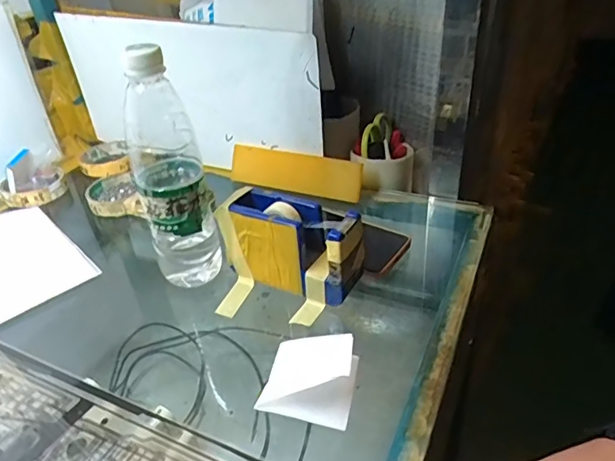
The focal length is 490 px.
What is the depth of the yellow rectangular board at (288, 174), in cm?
63.5
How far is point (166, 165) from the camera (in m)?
0.418
